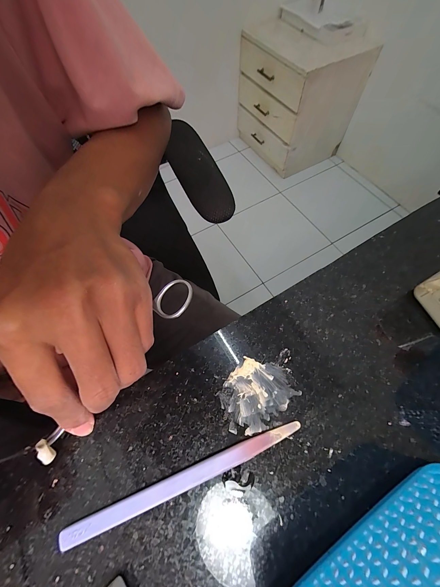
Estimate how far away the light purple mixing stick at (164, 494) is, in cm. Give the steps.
Edges: (58, 543), (299, 422)
Real size ~ 15.3 cm
Apparent size = sqrt((299 - 58)**2 + (543 - 422)**2) = 270 px
Focal length ~ 240 px
Distance from the camera = focal length * real size / apparent size = 240 * 15.3 / 270 = 13.6 cm
